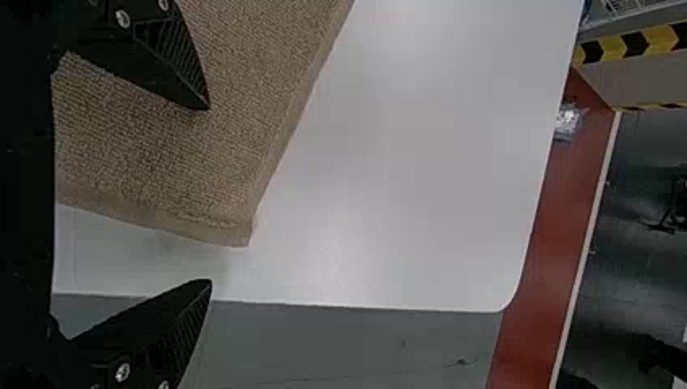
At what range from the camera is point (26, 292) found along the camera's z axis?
8.6cm

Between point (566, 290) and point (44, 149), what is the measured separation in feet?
9.375

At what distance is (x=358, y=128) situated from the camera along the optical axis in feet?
0.812

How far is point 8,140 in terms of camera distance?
0.275ft

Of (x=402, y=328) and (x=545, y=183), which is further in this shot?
(x=545, y=183)

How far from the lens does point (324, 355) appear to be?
1.296 meters

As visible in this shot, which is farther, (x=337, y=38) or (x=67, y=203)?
(x=337, y=38)

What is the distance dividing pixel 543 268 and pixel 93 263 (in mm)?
2427

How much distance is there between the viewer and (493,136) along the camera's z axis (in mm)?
337

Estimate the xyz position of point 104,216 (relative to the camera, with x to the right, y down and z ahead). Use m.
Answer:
(-0.117, 0.011, 0.167)

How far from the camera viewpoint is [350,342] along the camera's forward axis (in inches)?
53.51

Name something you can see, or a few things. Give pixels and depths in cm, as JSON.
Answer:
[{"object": "towel", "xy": [161, 153], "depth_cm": 17.6}]

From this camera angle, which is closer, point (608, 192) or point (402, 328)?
point (402, 328)

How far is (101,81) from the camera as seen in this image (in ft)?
0.525

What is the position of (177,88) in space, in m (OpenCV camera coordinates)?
(-0.081, -0.050, 0.165)

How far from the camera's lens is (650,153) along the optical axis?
3022mm

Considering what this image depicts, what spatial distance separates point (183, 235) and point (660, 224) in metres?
4.500

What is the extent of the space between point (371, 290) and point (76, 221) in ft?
0.631
